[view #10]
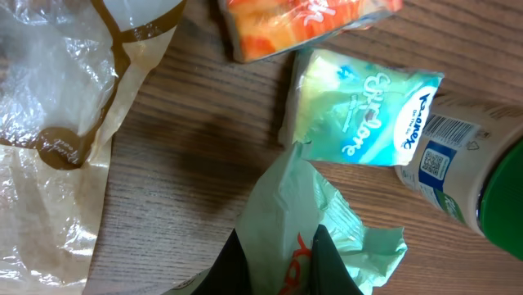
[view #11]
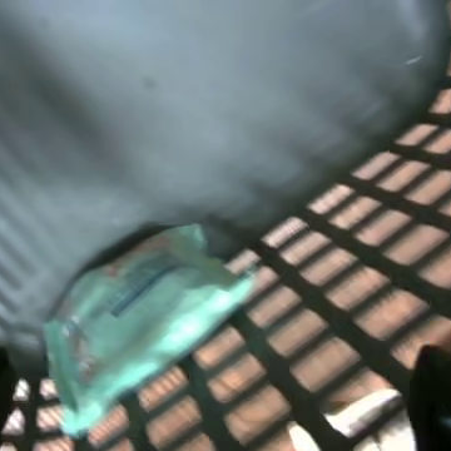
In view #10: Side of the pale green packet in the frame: right.
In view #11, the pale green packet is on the left.
